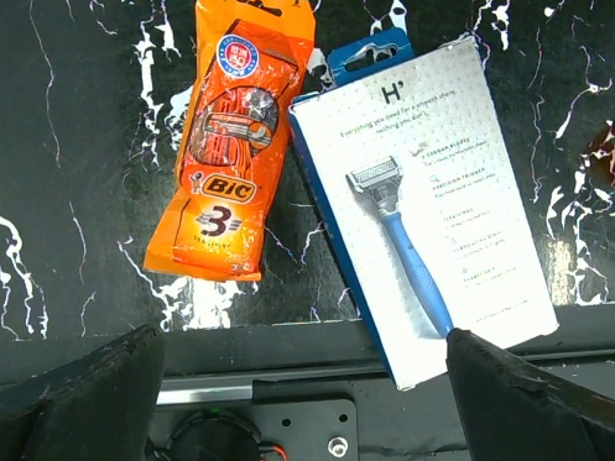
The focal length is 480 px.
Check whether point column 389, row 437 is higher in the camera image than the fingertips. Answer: no
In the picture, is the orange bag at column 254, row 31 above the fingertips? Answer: yes
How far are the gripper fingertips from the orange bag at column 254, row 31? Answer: 21.4 cm
